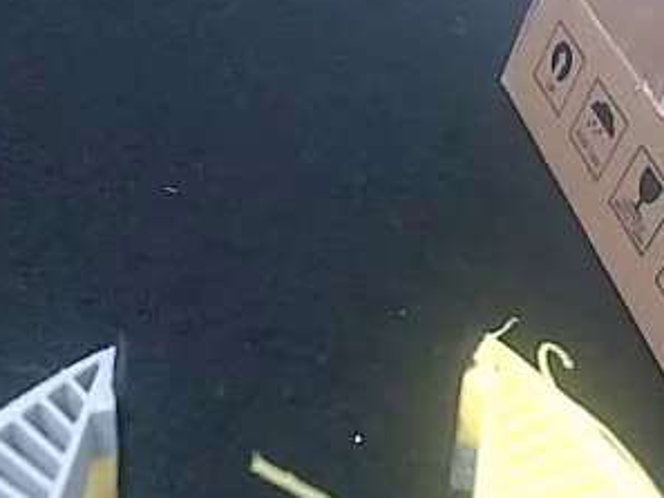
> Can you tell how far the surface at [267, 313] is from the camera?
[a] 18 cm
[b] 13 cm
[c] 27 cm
c
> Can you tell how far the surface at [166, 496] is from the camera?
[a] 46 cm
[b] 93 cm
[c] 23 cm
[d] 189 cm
c
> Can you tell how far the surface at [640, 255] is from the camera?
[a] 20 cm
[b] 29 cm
b
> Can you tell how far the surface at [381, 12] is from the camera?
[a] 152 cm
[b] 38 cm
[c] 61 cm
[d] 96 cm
b
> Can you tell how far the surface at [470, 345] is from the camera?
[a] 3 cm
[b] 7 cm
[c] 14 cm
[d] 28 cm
d
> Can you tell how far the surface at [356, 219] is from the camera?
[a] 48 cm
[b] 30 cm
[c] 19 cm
b
